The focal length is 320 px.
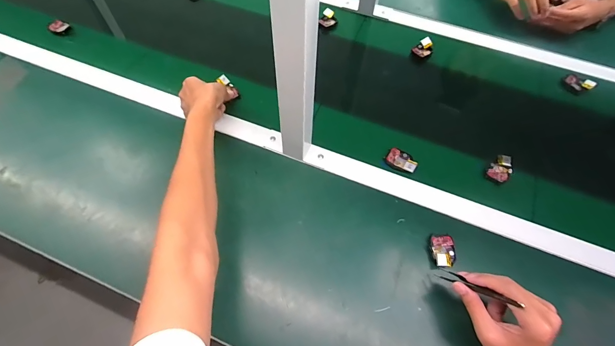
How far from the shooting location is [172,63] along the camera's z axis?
2.139ft

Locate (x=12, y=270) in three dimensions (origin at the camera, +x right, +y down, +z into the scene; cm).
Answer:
(-104.7, 34.5, 114.1)

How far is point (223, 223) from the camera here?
536 millimetres

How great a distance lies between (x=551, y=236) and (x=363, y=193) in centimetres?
30.5

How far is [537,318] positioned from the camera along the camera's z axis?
35.4 centimetres

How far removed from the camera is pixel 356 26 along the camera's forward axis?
2.554 ft

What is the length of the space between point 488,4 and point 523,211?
0.63 m

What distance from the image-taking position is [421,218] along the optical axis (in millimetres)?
519

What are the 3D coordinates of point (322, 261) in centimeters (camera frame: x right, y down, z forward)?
(2.3, 14.3, 51.8)

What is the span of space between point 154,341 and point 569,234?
0.62 metres

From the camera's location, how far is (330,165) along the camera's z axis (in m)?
0.56

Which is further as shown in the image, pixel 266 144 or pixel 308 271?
pixel 266 144

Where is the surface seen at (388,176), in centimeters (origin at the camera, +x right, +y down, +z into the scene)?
(13.6, 0.7, 53.9)

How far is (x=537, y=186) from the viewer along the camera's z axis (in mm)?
551

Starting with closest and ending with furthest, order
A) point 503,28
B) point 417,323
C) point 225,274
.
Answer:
point 417,323
point 225,274
point 503,28

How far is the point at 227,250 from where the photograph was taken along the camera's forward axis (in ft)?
1.72

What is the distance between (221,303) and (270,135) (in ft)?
0.96

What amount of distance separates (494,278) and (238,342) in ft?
1.19

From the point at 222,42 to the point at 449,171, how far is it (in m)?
0.65

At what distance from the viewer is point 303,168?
0.55m

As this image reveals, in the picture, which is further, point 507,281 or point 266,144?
point 266,144

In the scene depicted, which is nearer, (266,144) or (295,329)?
(295,329)

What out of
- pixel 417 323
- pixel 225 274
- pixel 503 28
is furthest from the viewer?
pixel 503 28
